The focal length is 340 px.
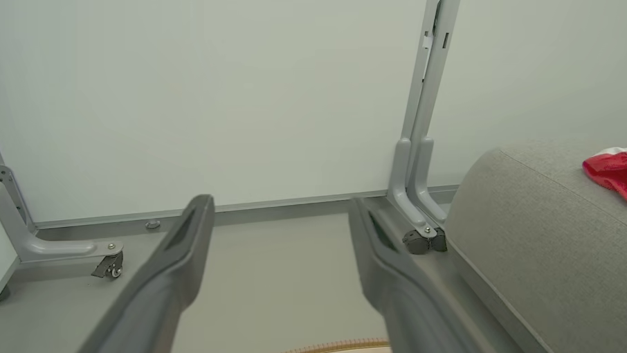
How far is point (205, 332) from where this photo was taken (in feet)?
2.006

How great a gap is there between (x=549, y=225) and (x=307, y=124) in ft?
1.641

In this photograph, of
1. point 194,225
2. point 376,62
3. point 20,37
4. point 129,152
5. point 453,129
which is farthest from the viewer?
point 453,129

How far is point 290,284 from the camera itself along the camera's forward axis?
0.738 metres

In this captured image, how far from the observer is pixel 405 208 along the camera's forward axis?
0.908 meters

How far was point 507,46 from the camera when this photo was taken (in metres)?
0.878

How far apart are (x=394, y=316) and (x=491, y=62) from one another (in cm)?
95.6

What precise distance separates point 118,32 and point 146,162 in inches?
10.85

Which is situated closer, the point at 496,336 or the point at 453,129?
the point at 496,336

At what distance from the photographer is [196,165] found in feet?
2.560

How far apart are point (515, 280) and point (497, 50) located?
22.45 inches

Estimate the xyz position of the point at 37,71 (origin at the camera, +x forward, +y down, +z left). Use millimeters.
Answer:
(592, -206, 531)

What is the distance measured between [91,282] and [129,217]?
0.570 ft

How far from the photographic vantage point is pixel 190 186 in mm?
798

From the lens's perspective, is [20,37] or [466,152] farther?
[466,152]

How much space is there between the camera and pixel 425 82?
862 mm

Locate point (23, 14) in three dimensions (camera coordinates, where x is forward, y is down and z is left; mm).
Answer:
(546, -295, 521)

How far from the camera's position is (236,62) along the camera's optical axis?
0.706 m

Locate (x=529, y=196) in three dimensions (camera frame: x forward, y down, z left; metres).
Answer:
(0.566, 0.033, -0.335)

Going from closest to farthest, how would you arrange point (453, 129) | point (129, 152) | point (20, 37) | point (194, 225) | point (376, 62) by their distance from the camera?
point (194, 225) → point (20, 37) → point (129, 152) → point (376, 62) → point (453, 129)

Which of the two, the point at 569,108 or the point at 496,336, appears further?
the point at 569,108

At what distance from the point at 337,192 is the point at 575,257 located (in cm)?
53.6

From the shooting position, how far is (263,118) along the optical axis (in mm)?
778
